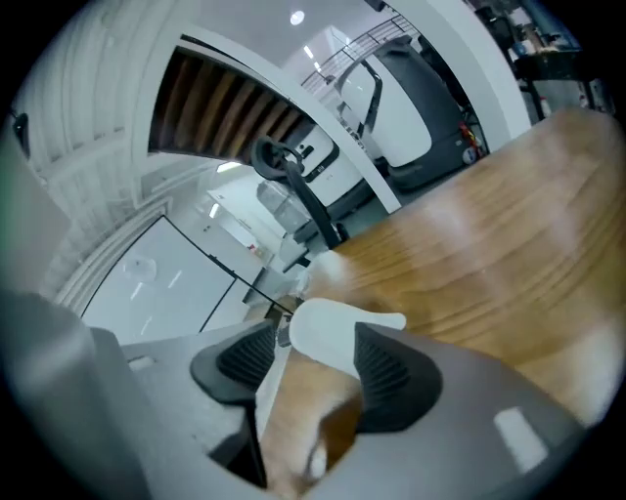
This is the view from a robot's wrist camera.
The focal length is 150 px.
1. i need the depth for the spot at pixel <241, 244>
Answer in m. Just the number.
2.99
2. Tell me the distance from the viewpoint to the spot at pixel <374, 214>. Answer in m. Just the number.
1.32
3. Okay, how far behind the spot at pixel <312, 171> does the spot at pixel <259, 235> sit, in m? Just the number.
1.49
4. Could you estimate how far the spot at pixel <396, 155> is from the camera, in m? Just the number.
0.92
5. Let me know the depth of the spot at pixel <444, 314>. Answer in m. Just the number.
0.13
6. Give the depth of the spot at pixel <424, 301> relative to the camera. Answer in m. Just the number.
0.16
7. Q: distance between the spot at pixel <396, 155> and the spot at pixel <374, 214>, in m? Just the number.
0.56
